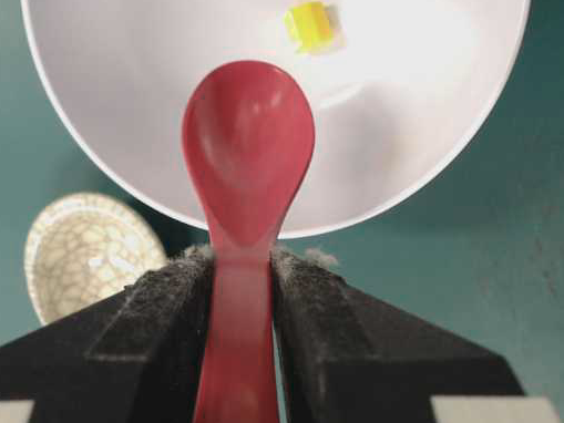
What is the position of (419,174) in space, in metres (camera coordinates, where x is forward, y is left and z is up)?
(0.218, -0.041, 0.011)

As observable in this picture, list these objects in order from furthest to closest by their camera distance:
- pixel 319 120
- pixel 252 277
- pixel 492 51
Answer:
pixel 319 120 → pixel 492 51 → pixel 252 277

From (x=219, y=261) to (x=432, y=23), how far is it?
136 mm

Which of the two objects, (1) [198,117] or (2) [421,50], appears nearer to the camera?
(1) [198,117]

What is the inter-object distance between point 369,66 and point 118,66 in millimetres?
87

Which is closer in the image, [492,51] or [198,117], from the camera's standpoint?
[198,117]

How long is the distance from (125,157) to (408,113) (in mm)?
93

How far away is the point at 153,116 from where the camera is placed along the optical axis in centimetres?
25.0

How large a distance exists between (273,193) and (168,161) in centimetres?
8.9

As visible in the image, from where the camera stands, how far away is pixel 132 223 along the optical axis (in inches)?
10.67

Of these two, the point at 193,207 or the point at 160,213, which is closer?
the point at 193,207

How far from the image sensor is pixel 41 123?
0.311 metres

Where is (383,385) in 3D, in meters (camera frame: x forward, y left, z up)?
(0.079, -0.011, -0.019)

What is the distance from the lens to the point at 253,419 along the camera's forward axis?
116mm

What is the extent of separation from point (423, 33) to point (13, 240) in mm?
207

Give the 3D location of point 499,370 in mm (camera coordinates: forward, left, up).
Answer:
(81, -24, -18)

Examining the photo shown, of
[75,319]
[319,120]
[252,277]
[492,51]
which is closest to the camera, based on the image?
[75,319]

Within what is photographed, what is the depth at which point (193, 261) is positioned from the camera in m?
0.136

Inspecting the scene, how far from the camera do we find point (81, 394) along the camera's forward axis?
0.077 metres

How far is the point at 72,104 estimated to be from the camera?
232 millimetres

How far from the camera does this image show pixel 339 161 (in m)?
0.247

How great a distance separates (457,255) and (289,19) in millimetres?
112

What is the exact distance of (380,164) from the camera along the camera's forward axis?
0.235m
